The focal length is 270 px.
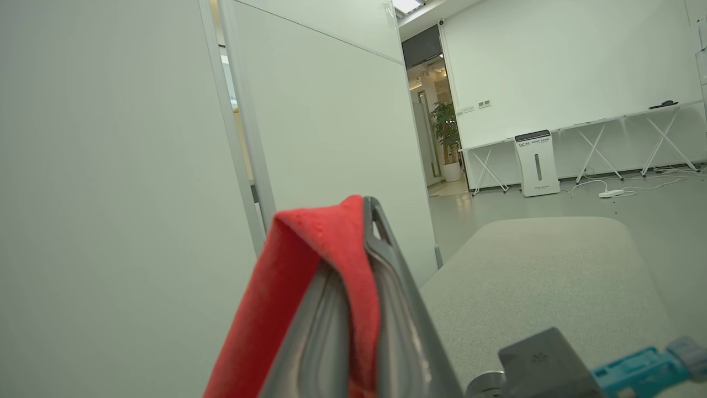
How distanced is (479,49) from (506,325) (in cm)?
367.6

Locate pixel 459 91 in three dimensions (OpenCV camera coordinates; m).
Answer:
(1.414, -1.329, 3.609)

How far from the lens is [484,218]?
2.564m

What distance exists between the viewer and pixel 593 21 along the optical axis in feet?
8.102

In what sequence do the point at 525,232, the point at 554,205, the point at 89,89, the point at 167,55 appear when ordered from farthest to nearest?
the point at 554,205, the point at 525,232, the point at 167,55, the point at 89,89

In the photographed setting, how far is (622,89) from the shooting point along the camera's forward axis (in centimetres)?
240.4

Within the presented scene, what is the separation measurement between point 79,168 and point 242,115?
0.333 metres

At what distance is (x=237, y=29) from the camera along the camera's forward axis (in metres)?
0.685

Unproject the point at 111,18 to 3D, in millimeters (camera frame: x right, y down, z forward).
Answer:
(-453, -321, 475)

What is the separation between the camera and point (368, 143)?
1.067m

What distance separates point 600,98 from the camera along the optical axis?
254.4 centimetres

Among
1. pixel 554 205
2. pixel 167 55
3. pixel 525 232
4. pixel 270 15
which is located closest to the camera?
pixel 167 55

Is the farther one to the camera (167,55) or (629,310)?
(167,55)

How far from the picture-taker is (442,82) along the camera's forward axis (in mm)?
4382

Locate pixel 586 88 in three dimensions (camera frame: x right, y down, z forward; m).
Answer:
(2.321, -1.019, 2.614)

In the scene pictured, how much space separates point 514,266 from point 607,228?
15.99 inches

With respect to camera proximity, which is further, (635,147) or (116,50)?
(635,147)

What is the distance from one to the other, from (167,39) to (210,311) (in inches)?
22.77

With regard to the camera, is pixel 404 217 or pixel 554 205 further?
pixel 554 205

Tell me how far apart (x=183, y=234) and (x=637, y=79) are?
3.576m

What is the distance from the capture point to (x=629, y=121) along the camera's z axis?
7.875ft

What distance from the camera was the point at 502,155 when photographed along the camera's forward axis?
3390mm

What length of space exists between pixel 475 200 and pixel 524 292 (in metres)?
3.028
